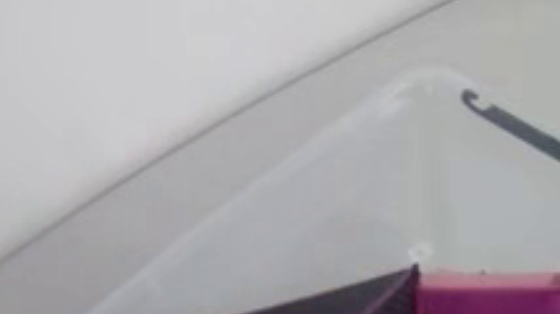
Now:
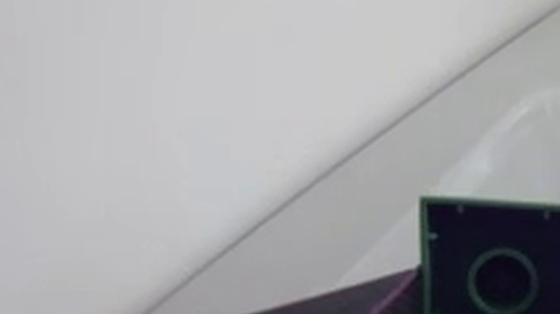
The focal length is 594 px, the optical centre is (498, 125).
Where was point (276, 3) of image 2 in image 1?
out of view
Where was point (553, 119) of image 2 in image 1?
[431, 99]
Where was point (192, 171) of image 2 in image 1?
[104, 98]
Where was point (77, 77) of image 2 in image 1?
out of view
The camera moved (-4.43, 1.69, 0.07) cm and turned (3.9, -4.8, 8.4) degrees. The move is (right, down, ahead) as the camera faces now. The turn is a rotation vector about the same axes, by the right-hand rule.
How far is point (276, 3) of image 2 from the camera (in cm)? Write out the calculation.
Match in image 1: out of view, so can't triangulate
Depth by eye ≈ 50.4 cm
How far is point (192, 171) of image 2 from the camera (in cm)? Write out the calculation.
Match in image 1: (104, 98)
Lens distortion: too large to triangulate
Depth by eye ≈ 50.0 cm
